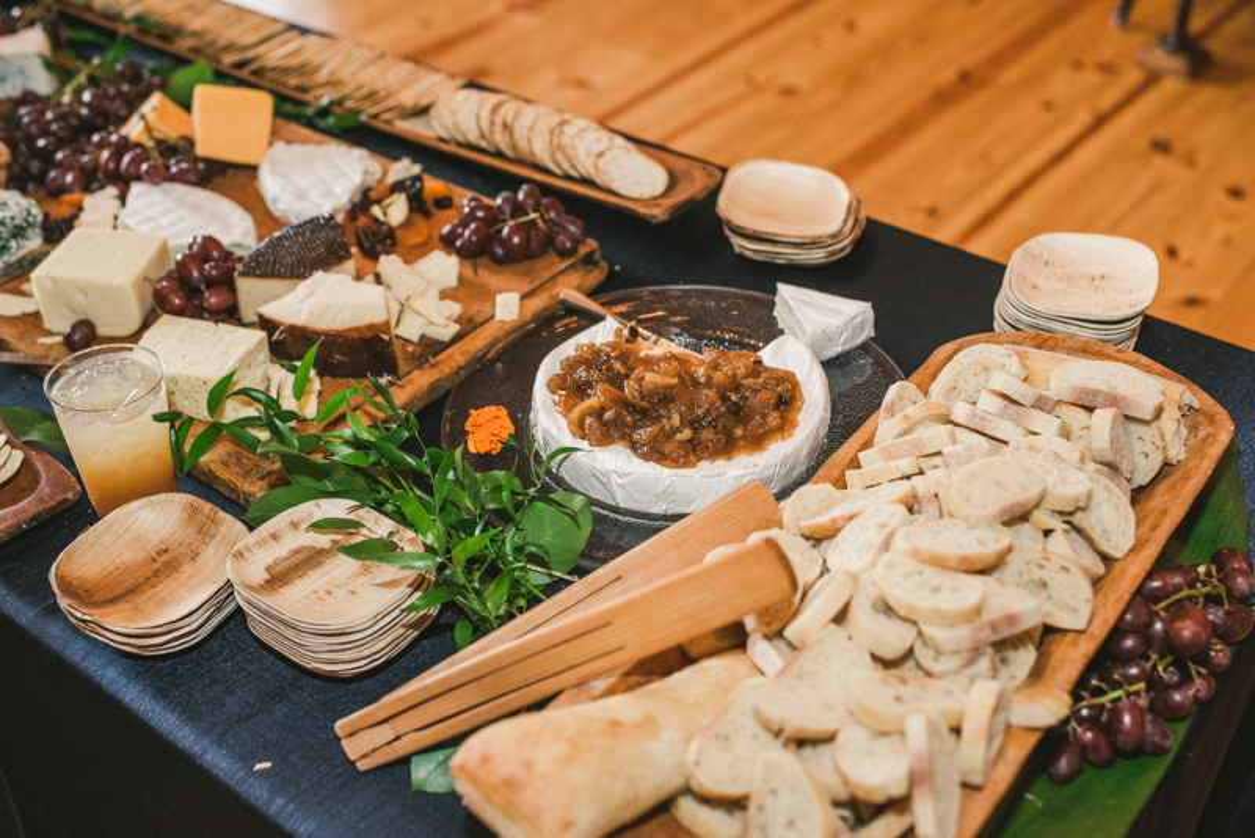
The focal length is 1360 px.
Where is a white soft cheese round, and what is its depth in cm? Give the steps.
Pixel: (680, 484)
Edges: (538, 449), (827, 430)
Apparent span = √((827 - 538)² + (449 - 430)²) = 290 px
Real span ≈ 19.4 cm
Depth = focal length · real span / apparent span = 1360 · 19.4 / 290 = 91.0 cm
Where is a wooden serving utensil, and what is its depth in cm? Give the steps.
Pixel: (576, 650)
Edges: (344, 747), (786, 562)
Apparent span = √((786 - 344)² + (747 - 562)²) = 479 px
Real span ≈ 25.3 cm
Depth = focal length · real span / apparent span = 1360 · 25.3 / 479 = 71.8 cm
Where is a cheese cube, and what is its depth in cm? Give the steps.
Pixel: (101, 280)
Edges: (36, 300), (173, 256)
Apparent span = √((173 - 36)² + (300 - 256)²) = 144 px
Real span ≈ 11.5 cm
Depth = focal length · real span / apparent span = 1360 · 11.5 / 144 = 108.6 cm
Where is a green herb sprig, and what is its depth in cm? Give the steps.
Pixel: (411, 493)
Edges: (157, 415), (568, 572)
Apparent span = √((568 - 157)² + (572 - 415)²) = 440 px
Real span ≈ 28.2 cm
Depth = focal length · real span / apparent span = 1360 · 28.2 / 440 = 87.2 cm
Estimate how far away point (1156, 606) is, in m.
0.79
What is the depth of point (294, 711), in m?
0.83
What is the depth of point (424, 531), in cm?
82.9
